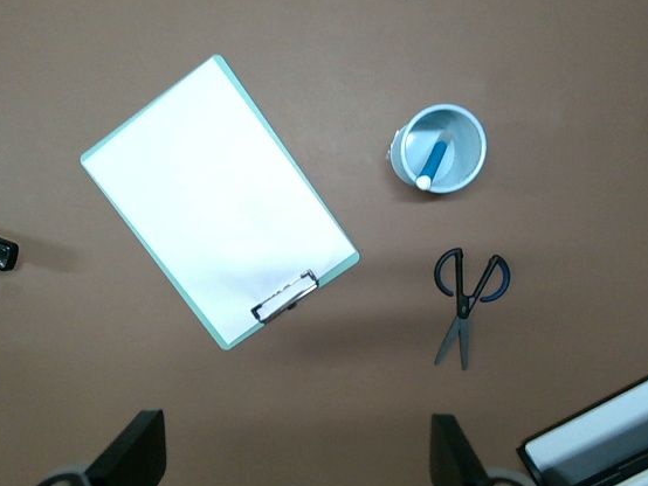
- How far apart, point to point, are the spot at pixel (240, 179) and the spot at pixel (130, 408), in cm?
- 35.0 cm
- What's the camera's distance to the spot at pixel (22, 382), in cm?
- 61.4 cm
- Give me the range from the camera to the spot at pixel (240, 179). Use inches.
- 22.6 in
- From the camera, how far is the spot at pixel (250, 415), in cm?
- 61.3 cm
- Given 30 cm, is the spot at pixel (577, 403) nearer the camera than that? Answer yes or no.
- No
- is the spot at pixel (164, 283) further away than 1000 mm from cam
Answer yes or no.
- No
